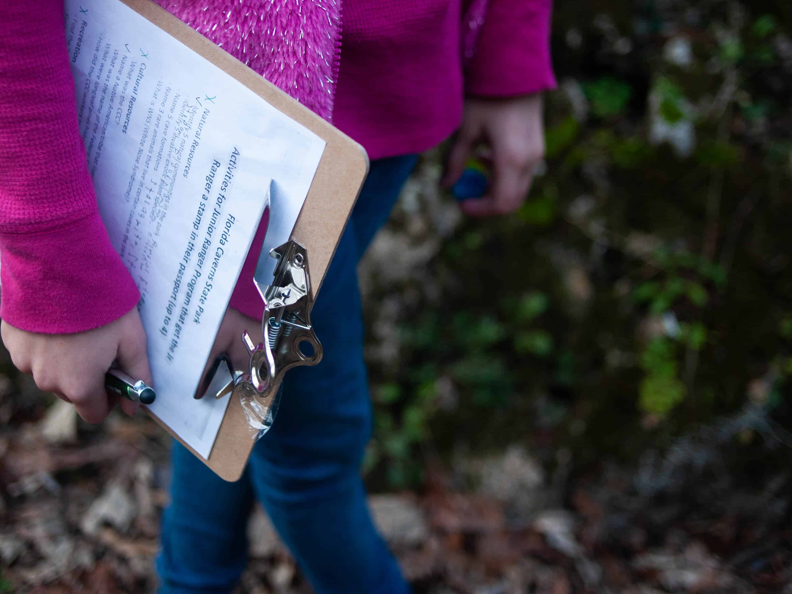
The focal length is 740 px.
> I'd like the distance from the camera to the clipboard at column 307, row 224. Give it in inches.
17.9 in.
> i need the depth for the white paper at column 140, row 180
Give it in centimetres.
49.8 cm.
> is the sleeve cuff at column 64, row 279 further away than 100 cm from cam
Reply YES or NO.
NO.
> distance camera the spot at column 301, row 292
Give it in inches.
18.1 in.
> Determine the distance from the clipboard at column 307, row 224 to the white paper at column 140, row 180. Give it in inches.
5.0 in.
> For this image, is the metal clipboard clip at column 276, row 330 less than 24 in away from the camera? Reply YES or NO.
YES.
